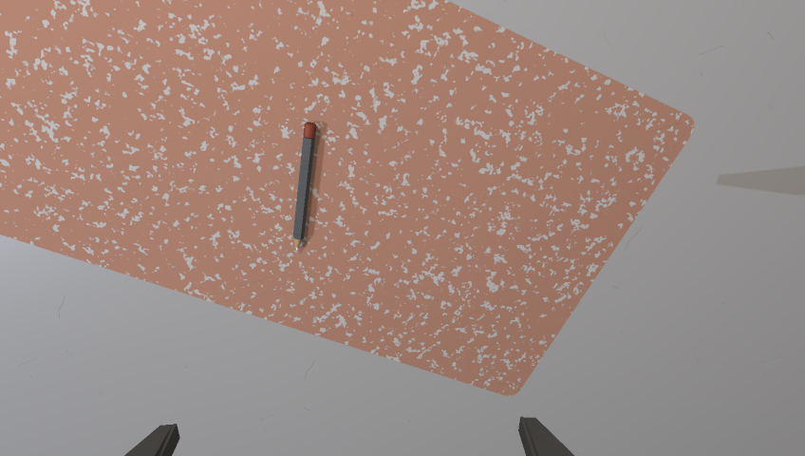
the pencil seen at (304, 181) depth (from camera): 33cm
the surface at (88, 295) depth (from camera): 37cm
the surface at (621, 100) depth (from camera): 32cm
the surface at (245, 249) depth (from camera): 36cm
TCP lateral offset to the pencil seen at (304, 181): left: 4cm
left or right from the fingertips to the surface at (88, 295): left
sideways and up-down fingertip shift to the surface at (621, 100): right: 16cm, up: 5cm
